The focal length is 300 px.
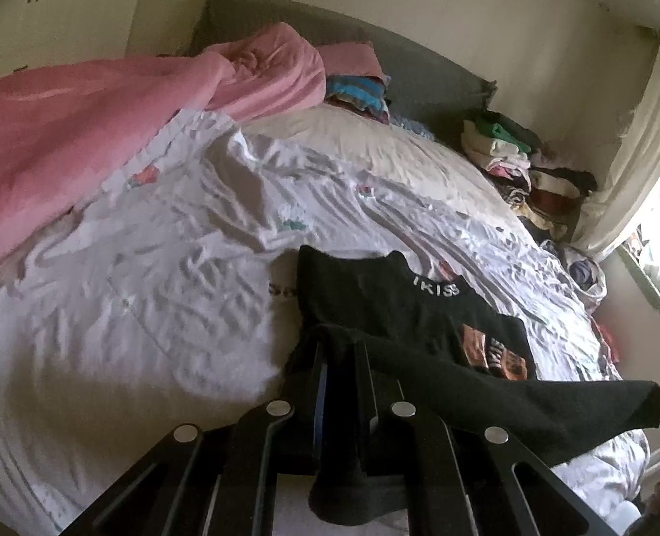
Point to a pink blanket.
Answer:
[49,131]

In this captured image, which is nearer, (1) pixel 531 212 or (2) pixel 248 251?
(2) pixel 248 251

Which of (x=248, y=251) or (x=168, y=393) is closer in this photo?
(x=168, y=393)

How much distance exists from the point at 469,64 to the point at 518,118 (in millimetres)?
659

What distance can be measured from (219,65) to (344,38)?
52.42 inches

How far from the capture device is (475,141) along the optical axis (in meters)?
1.695

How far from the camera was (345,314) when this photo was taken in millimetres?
323

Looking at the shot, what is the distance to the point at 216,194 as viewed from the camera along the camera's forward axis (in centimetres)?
46.6

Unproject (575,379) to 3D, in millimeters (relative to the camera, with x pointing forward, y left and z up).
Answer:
(409, -484, -216)

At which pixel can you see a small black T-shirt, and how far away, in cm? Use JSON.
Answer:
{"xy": [388, 300], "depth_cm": 36.9}

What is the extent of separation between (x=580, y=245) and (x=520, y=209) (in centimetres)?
53.0

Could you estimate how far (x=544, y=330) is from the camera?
19.73 inches

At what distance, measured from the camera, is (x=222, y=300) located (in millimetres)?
307

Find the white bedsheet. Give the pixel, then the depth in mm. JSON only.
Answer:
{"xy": [122, 310], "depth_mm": 256}

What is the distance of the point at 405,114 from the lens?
1815 mm

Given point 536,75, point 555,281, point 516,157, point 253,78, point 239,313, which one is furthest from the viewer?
point 536,75

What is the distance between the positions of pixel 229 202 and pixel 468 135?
1.928 metres

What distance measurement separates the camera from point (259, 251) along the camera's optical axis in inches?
14.79

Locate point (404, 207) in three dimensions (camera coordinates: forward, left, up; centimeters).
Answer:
(67.0, -17.1, 14.0)

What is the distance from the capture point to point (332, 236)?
18.13 inches
